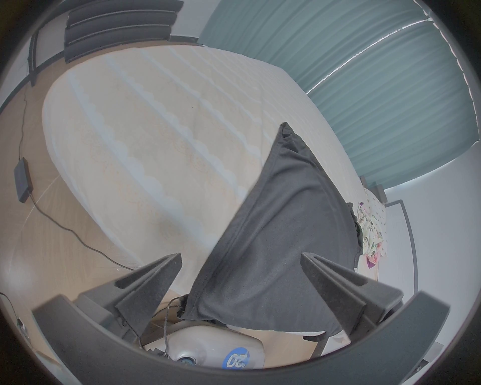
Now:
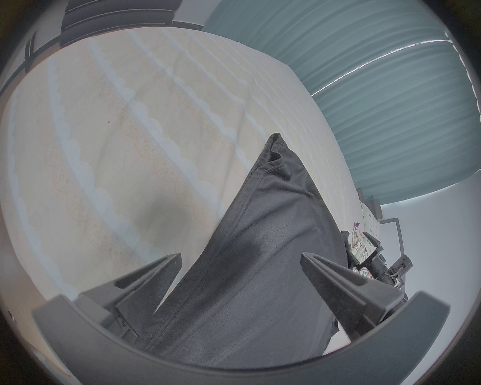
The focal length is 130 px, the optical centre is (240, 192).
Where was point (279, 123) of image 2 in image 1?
[285, 117]
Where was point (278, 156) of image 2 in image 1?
[288, 135]
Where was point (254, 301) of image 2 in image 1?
[290, 224]
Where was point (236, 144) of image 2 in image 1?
[263, 128]
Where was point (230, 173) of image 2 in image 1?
[263, 144]
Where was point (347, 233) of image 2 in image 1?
[352, 204]
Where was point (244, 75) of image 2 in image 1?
[255, 83]
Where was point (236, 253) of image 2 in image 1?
[275, 187]
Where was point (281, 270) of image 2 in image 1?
[304, 208]
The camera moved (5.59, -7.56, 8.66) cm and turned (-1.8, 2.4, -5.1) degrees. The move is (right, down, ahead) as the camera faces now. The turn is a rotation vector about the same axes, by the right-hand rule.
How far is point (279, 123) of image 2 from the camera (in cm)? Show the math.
Same point in image 1: (285, 117)
Lens distortion: too large to triangulate
Depth: about 28.0 cm
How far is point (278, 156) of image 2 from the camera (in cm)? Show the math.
Same point in image 1: (288, 135)
Lens distortion: too large to triangulate
Depth: about 21.6 cm
